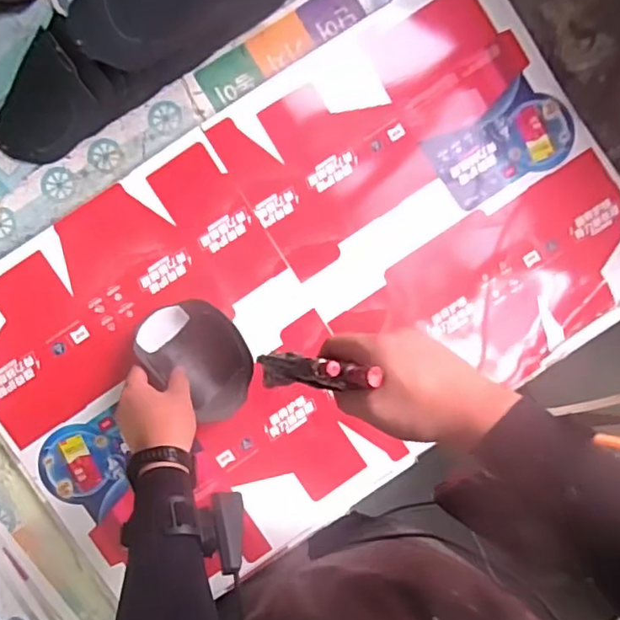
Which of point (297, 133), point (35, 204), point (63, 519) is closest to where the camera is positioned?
point (63, 519)

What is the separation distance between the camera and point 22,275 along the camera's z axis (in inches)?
25.83

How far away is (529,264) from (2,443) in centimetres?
67.8

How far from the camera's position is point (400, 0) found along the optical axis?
2.751 ft

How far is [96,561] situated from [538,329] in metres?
0.61

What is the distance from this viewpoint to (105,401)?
2.157ft

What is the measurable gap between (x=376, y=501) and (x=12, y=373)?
619 mm

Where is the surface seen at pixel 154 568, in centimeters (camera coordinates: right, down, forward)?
(-12.4, 20.7, 43.4)

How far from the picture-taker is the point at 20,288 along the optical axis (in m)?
0.65

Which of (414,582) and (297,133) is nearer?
(414,582)

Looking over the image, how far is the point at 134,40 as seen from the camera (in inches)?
24.67

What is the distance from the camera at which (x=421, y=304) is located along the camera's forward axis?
770mm

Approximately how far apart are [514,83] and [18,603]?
877 mm

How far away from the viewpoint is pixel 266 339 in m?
0.71

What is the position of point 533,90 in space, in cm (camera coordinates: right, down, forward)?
(26.4, -26.0, 86.0)

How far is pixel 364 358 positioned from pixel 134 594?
25.8 cm

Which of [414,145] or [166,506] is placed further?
[414,145]

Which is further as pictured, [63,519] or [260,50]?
[260,50]

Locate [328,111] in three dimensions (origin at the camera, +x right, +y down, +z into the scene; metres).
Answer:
(0.012, -0.228, 0.773)

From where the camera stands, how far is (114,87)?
66.2 cm

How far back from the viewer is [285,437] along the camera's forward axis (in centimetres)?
70.0

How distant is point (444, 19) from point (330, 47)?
5.88 inches

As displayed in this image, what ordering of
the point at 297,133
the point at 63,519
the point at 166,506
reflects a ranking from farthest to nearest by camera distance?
the point at 297,133 → the point at 63,519 → the point at 166,506
